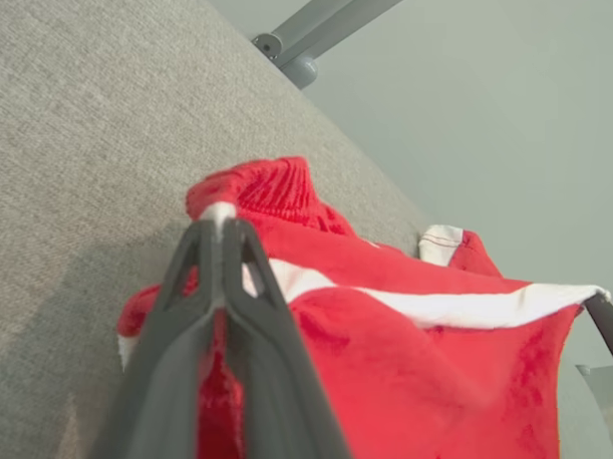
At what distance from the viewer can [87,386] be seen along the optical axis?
0.128m

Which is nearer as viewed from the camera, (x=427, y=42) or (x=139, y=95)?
(x=139, y=95)

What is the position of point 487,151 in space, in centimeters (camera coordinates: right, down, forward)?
(23.9, -10.7, 71.1)

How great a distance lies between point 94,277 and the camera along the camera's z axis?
0.139 meters

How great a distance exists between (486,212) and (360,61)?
0.329 meters

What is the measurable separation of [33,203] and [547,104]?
2.133 feet

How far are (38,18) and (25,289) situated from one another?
100mm

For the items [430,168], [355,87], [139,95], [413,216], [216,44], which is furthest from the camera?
[430,168]

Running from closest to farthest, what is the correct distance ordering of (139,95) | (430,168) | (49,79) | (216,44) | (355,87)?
(49,79) → (139,95) → (216,44) → (355,87) → (430,168)

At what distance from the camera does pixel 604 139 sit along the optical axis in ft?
2.234

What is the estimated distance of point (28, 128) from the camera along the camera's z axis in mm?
137

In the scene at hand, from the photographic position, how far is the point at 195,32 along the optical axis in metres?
0.230

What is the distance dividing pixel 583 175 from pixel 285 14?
1.517 feet

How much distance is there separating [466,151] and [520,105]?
3.58 inches

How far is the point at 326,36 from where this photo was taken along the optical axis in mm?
586

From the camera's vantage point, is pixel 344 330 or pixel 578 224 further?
pixel 578 224

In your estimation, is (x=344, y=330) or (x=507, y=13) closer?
(x=344, y=330)

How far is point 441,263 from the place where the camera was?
34.6 centimetres

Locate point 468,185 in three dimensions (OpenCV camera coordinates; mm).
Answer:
(230, -66, 764)

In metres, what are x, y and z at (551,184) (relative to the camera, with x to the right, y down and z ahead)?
(0.334, -0.064, 0.747)

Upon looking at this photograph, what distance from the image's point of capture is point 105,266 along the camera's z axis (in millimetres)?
144

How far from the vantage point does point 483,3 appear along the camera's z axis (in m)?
0.552
